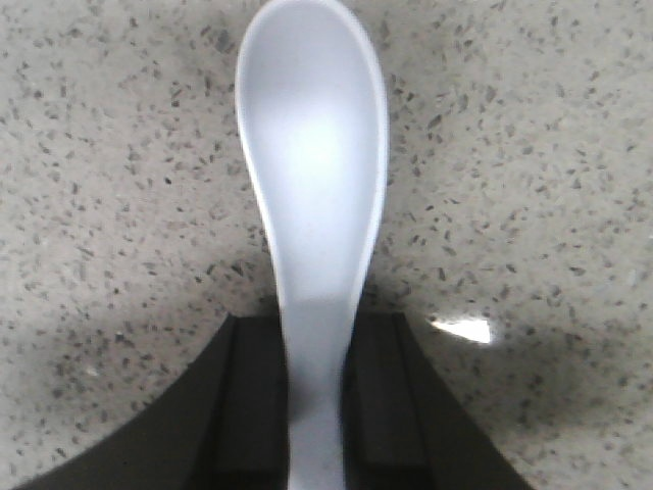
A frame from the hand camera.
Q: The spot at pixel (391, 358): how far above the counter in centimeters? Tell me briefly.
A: Relative to the counter, the height of the spot at pixel (391, 358) is 4.1 centimetres.
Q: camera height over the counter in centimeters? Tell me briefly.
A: The camera is 13.4 centimetres above the counter.
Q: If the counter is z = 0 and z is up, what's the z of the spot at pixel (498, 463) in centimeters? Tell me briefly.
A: Relative to the counter, the height of the spot at pixel (498, 463) is 6.5 centimetres.
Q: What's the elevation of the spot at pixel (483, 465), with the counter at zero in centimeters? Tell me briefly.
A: Measured up from the counter, the spot at pixel (483, 465) is at 6.5 centimetres.
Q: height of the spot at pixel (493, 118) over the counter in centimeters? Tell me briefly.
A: The spot at pixel (493, 118) is 0.0 centimetres above the counter.
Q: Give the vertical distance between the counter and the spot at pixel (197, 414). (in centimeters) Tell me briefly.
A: Relative to the counter, the height of the spot at pixel (197, 414) is 6.1 centimetres.
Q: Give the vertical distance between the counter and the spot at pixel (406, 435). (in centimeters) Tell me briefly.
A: The spot at pixel (406, 435) is 6.1 centimetres above the counter.
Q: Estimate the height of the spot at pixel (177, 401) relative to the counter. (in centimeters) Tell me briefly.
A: Relative to the counter, the height of the spot at pixel (177, 401) is 5.7 centimetres.
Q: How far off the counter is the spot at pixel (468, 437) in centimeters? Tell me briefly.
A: Relative to the counter, the height of the spot at pixel (468, 437) is 6.1 centimetres.
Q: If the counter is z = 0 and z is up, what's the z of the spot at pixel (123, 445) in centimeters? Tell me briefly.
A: The spot at pixel (123, 445) is 6.8 centimetres above the counter.
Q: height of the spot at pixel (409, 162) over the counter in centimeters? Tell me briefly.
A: Relative to the counter, the height of the spot at pixel (409, 162) is 0.0 centimetres.
